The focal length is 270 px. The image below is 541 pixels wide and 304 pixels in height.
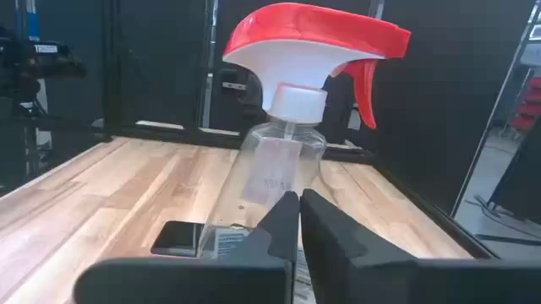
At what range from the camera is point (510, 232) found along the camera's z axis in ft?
6.52

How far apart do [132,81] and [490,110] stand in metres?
1.84

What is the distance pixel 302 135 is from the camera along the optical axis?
12.4cm

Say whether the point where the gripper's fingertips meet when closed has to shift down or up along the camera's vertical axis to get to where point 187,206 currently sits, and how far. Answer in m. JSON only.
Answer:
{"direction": "down", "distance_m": 0.067}

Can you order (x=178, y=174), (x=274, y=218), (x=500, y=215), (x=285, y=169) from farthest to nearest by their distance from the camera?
(x=500, y=215), (x=178, y=174), (x=285, y=169), (x=274, y=218)

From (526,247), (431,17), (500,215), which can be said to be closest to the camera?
(431,17)

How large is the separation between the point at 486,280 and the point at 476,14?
191.2 cm

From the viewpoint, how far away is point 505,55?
148.4 centimetres

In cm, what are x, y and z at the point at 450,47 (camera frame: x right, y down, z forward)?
(98.1, -58.4, 148.7)

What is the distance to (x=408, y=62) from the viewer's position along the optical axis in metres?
1.52

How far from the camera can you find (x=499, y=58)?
1490 mm

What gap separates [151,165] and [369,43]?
540 millimetres

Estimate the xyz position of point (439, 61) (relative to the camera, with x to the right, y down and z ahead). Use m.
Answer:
(0.938, -0.516, 1.508)

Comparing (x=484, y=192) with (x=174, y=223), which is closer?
(x=174, y=223)

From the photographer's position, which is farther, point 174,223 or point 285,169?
point 174,223

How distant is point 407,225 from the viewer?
0.49 meters

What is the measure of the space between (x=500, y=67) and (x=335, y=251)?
197.1 cm

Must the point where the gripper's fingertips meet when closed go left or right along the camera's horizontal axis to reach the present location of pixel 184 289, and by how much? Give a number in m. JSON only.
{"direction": "left", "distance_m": 0.022}

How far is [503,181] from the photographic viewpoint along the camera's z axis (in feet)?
7.56

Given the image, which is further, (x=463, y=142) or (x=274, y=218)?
(x=463, y=142)

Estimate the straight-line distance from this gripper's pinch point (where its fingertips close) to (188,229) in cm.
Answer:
31.6

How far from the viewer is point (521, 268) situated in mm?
34

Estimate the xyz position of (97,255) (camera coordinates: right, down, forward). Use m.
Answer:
(-0.203, 0.119, 0.316)

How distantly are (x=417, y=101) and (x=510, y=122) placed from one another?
10.466 feet

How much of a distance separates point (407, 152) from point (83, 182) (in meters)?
1.66

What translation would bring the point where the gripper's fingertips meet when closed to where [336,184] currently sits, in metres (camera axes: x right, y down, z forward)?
(0.134, 0.051, 0.506)

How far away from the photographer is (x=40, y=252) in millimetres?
306
